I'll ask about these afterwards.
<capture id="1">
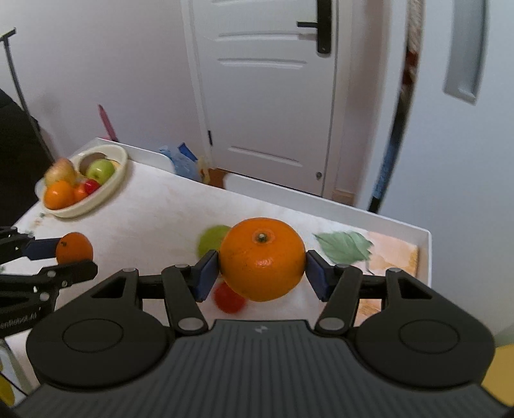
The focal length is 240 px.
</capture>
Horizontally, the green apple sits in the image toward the left.
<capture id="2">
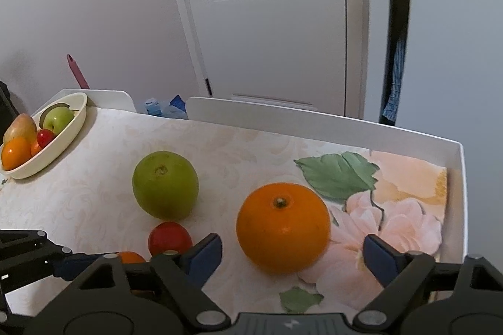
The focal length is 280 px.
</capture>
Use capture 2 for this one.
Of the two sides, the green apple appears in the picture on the left.
